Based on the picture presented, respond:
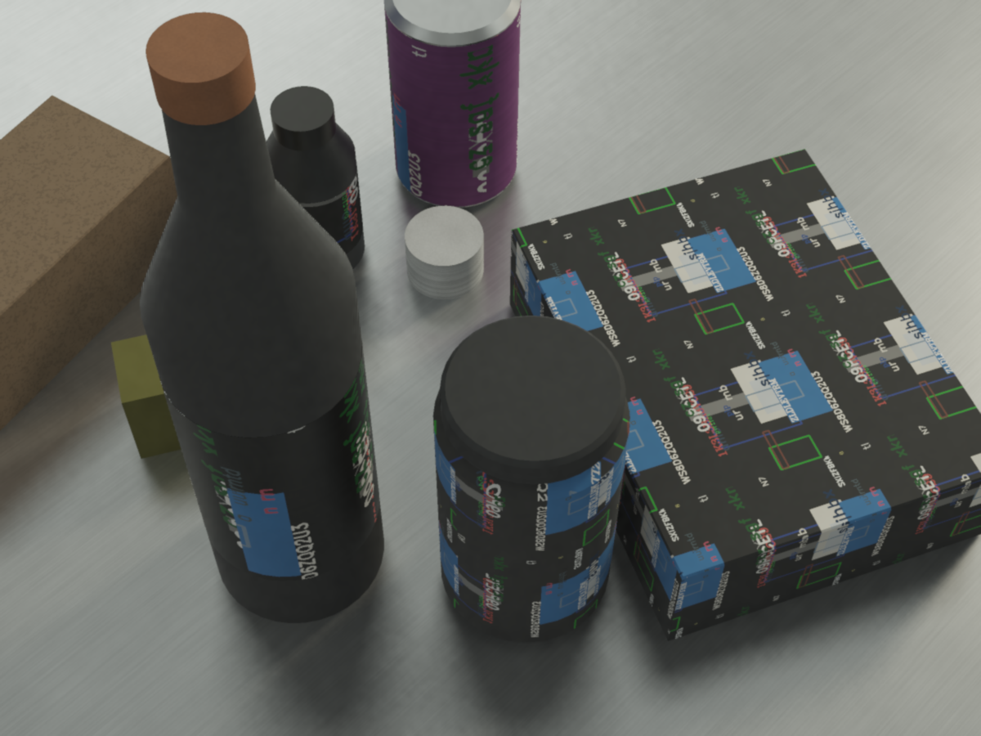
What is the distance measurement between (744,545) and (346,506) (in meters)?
0.164

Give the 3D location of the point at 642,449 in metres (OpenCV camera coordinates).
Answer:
(0.065, 0.035, 0.645)

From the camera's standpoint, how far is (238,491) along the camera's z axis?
1.880 feet

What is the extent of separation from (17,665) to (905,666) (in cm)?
38.4

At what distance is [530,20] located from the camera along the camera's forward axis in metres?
0.890

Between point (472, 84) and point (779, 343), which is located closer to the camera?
point (779, 343)

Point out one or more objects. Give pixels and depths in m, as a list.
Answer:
- cylinder (445, 252): 0.751 m
- jar (529, 475): 0.544 m

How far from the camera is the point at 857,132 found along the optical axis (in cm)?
83.7

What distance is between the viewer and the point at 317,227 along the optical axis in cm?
52.0

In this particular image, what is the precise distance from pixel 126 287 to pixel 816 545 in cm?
36.2

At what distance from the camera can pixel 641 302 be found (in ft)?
2.267

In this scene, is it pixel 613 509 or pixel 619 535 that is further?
pixel 619 535

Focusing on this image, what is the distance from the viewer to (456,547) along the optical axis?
61.0cm

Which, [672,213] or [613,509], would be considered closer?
[613,509]

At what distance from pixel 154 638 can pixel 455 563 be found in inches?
5.57

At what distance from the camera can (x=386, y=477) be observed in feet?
2.314

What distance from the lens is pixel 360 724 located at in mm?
635

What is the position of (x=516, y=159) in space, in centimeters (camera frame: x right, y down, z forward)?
(1.4, -11.2, 80.6)
